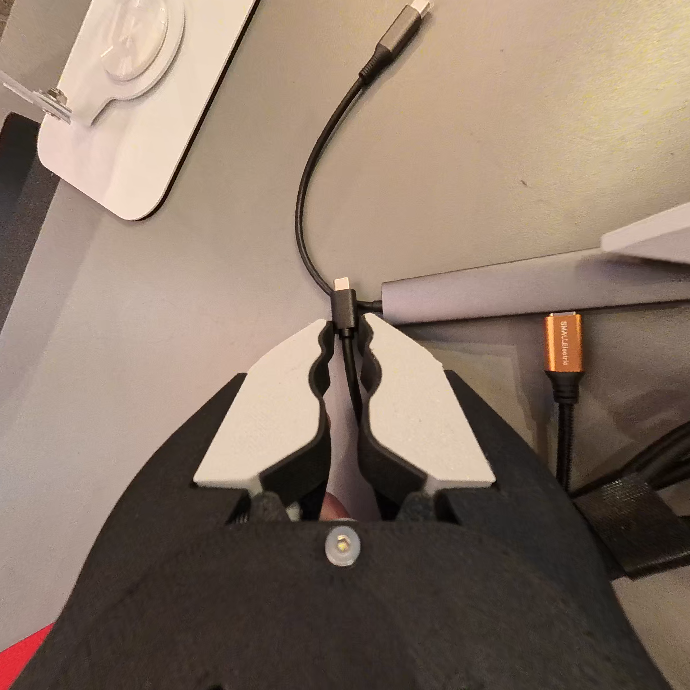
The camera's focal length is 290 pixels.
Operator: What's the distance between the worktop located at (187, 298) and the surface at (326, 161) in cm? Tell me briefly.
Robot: That's roughly 11.9 centimeters.
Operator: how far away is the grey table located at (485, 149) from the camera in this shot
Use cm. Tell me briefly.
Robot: Close to 13.2 centimeters.
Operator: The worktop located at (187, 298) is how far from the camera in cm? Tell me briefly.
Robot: That's 18.5 centimeters.
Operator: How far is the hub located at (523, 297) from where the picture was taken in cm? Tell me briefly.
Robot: It's roughly 11.5 centimeters from the lens.
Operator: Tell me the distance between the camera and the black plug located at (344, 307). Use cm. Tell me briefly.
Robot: 13.5 centimeters from the camera.
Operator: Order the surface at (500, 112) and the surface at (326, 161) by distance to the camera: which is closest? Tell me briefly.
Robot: The surface at (500, 112) is nearer the lens.
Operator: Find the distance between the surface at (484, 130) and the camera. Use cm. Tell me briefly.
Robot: Roughly 13.3 centimeters.
